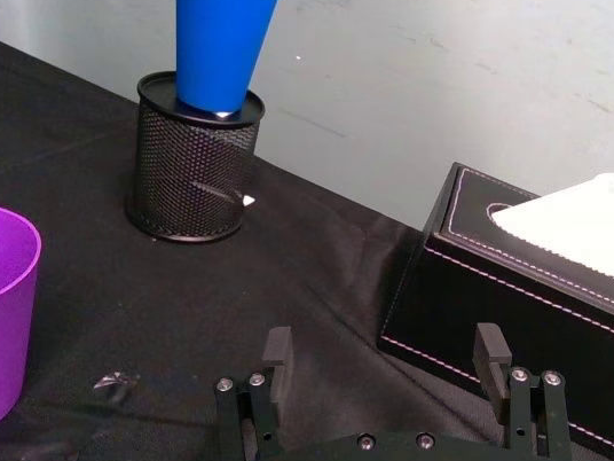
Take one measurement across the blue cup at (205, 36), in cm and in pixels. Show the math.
Real size ≈ 5.1 cm
Edges: (176, 28), (258, 53)
Apparent size = √((258 − 176)² + (53 − 28)²) = 86 px
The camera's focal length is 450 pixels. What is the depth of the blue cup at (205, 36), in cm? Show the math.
Depth = focal length × real size ÷ apparent size = 450 × 5.1 ÷ 86 = 26.7 cm
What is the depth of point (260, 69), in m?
0.73
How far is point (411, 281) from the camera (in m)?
0.27
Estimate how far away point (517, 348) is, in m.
0.26
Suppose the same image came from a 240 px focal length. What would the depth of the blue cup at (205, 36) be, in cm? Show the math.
Depth = focal length × real size ÷ apparent size = 240 × 5.1 ÷ 86 = 14.2 cm
